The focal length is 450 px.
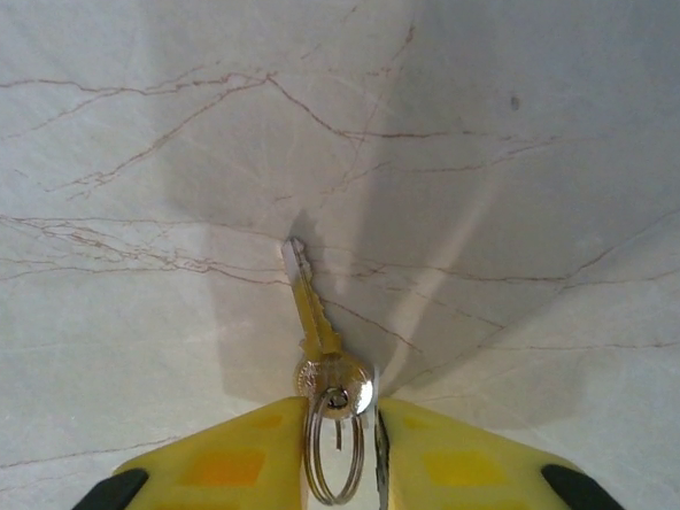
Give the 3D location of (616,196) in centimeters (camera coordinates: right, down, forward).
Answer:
(4.6, -1.0, 7.6)

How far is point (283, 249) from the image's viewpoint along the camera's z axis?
0.279 ft

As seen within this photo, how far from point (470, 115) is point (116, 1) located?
0.061 metres

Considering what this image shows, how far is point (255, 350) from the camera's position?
95 millimetres

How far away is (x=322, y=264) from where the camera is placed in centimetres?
8.6

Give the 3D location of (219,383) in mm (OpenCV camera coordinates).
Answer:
(-26, 28, 99)

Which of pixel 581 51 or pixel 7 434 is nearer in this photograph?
pixel 581 51

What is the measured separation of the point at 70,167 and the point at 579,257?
9.5 centimetres

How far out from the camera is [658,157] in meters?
0.073

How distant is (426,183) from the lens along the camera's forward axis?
78 millimetres

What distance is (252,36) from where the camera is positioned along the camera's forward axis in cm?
7.2

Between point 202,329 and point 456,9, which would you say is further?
point 202,329

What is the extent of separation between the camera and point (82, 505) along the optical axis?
57mm

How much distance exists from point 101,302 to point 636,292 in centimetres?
10.5

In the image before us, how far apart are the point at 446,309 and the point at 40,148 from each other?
0.082 m

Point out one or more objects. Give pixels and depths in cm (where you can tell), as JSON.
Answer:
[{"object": "table", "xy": [548, 146], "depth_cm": 7.4}, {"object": "key ring", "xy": [335, 449]}]

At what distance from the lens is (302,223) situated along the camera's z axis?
0.083 metres

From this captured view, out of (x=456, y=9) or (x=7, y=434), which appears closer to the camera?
(x=456, y=9)
